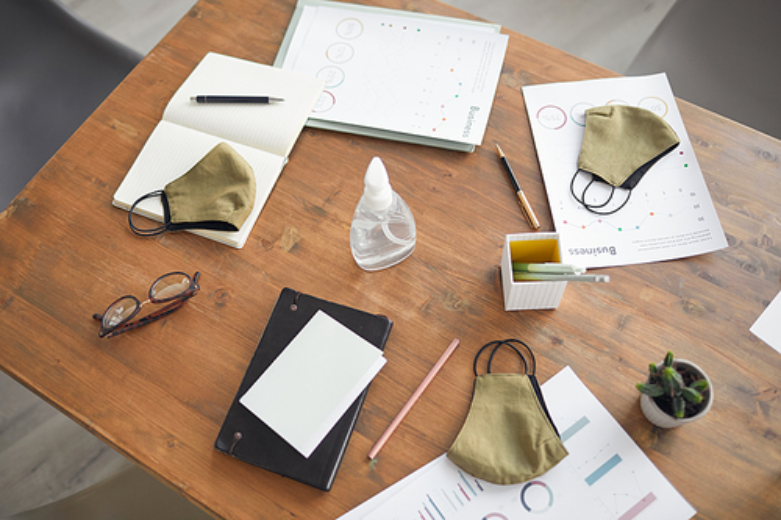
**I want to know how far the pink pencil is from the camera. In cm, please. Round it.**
Around 71 cm

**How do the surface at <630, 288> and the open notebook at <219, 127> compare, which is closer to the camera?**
The surface at <630, 288>

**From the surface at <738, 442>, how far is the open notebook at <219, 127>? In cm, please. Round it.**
Around 76 cm

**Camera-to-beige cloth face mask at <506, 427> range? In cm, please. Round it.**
Around 69 cm

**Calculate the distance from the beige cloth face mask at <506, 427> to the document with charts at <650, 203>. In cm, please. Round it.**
Around 34 cm

